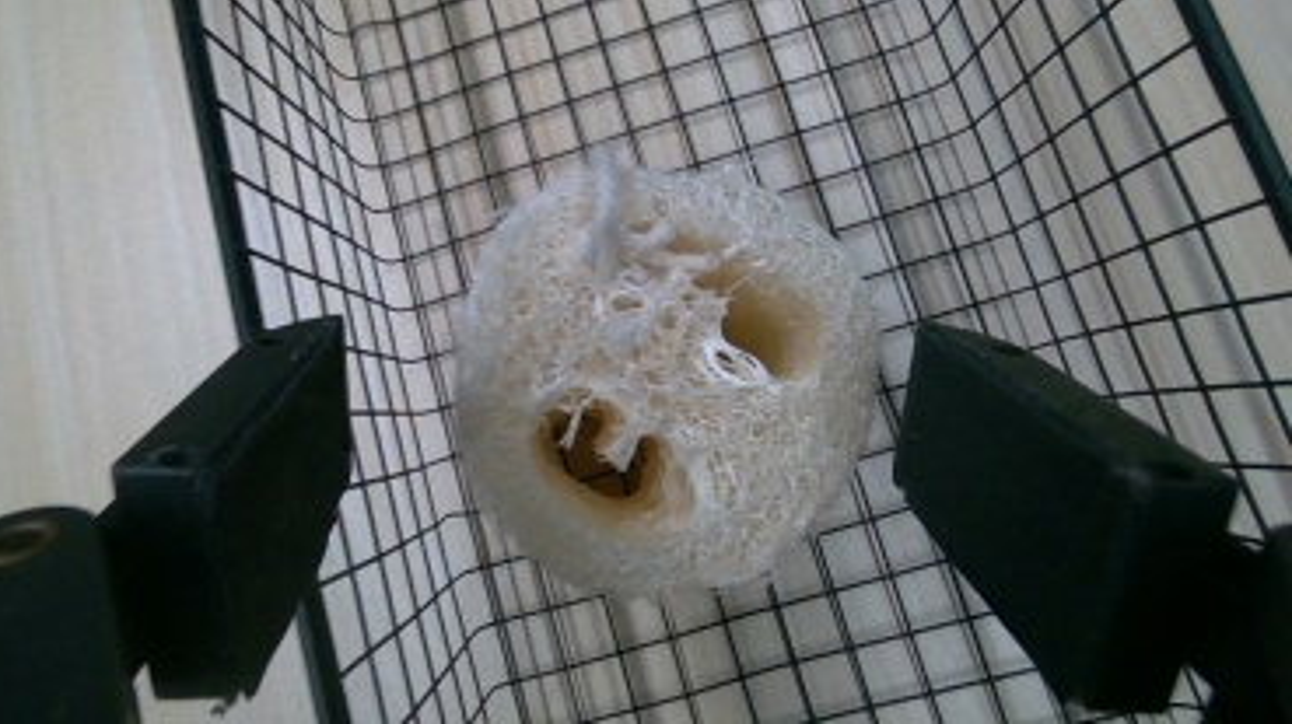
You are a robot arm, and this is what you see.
Query: Let me know whether the pale round loofah sponge at (x=667, y=323) exceeds 11 cm in width.
Result: no
Query: Of the basket at (x=933, y=50) and the pale round loofah sponge at (x=667, y=323), which is a longer way from the camera?
Result: the basket
